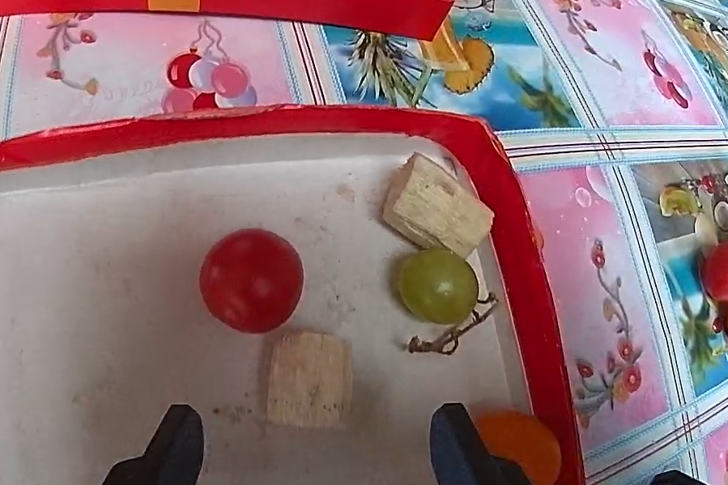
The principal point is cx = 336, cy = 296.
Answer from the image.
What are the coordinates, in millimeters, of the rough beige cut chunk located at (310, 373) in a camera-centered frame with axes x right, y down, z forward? -1, 26, 147
